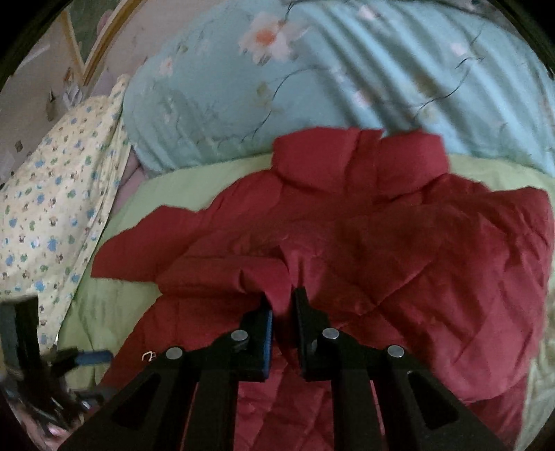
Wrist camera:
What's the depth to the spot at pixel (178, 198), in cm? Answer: 44.2 cm
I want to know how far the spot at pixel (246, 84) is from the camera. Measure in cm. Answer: 29.3 cm
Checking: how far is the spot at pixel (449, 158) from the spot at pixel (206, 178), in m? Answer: 0.478 m
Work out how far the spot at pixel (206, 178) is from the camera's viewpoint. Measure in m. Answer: 0.446 m
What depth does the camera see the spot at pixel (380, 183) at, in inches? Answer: 9.3 in
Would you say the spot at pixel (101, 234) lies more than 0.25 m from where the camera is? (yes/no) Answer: yes
